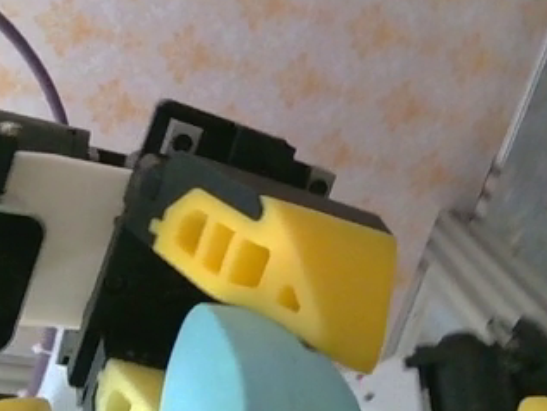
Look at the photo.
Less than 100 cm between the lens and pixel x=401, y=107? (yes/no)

Yes

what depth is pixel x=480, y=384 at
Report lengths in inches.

19.2 in

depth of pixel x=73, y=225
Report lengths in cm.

19.7 cm

